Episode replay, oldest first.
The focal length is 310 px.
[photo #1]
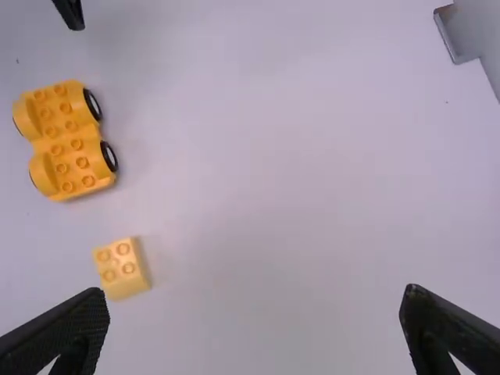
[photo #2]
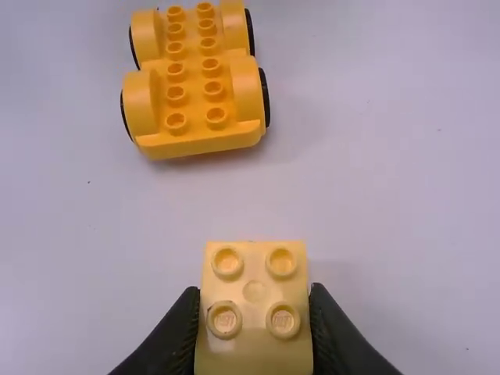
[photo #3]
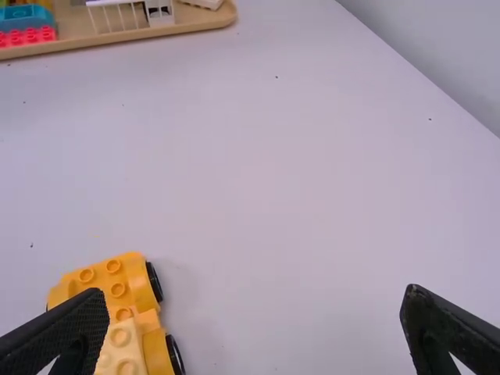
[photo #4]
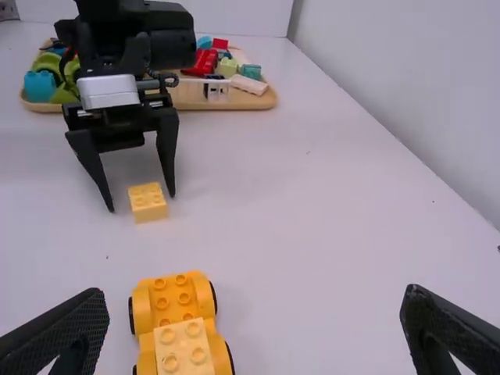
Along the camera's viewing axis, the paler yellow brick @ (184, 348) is 18.4 cm out.
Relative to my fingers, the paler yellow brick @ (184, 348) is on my left.
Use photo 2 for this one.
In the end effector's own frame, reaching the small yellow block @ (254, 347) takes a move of 0.0 cm to the right, 0.1 cm down and 1.5 cm back.
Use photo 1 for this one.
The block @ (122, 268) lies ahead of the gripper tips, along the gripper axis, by 12.0 cm.
